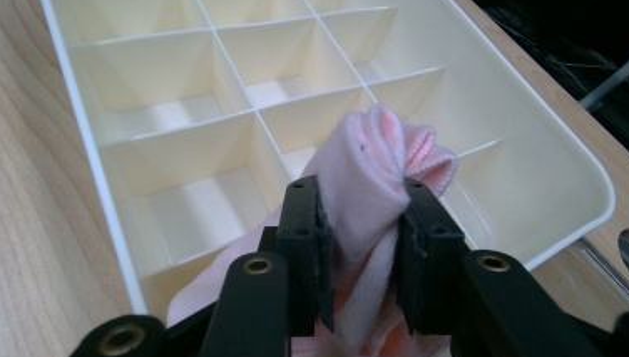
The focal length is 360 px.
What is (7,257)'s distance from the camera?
0.163 meters

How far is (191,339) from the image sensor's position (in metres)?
0.062

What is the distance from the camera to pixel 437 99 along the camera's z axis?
23.3 cm

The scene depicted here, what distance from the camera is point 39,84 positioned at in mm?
210

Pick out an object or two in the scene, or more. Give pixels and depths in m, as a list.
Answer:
- pink cloth [370,170]: 0.082 m

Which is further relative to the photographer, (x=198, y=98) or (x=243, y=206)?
(x=198, y=98)

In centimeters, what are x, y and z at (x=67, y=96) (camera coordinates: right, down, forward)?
(-14.0, -4.7, 21.0)

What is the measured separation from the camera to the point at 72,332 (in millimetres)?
154

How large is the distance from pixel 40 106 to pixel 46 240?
8.0 centimetres

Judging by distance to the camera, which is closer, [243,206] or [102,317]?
[102,317]

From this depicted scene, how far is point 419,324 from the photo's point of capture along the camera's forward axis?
0.244 feet

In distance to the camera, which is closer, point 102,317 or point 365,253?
point 365,253

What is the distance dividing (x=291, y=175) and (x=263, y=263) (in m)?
0.092

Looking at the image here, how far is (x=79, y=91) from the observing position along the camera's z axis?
0.123 metres

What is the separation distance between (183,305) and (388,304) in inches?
2.24

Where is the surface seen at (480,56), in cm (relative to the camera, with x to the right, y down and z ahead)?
(9.4, -6.9, 20.1)

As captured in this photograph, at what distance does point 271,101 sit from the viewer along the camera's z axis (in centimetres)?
23.6

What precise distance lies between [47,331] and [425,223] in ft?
0.538
